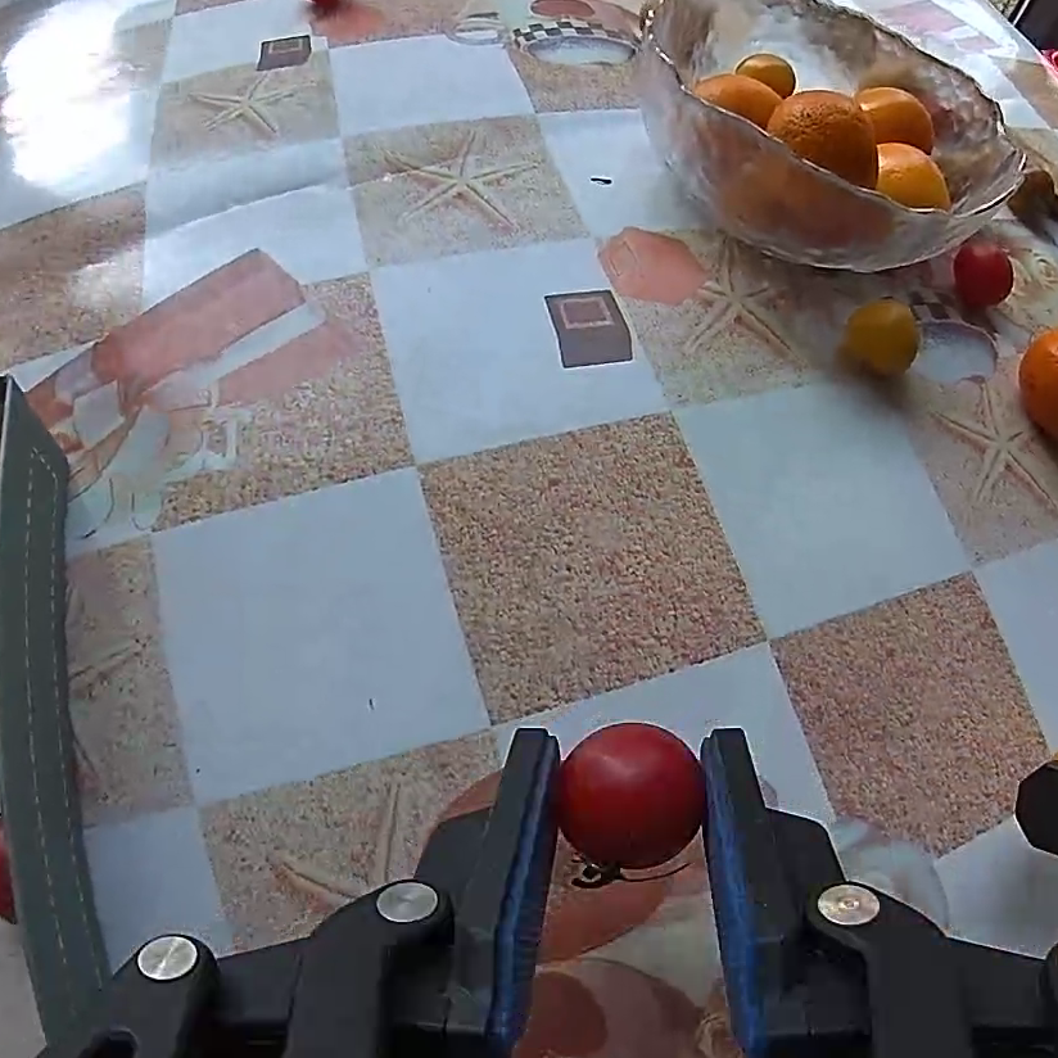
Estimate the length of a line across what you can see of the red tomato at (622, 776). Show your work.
Physical size ≈ 2.2 cm
Edges: (607, 725), (650, 869)
Apparent size = √((650 − 607)² + (869 − 725)²) = 150 px
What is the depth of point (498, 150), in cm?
23.1
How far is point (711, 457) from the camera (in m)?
0.199
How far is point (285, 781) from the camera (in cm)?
14.8
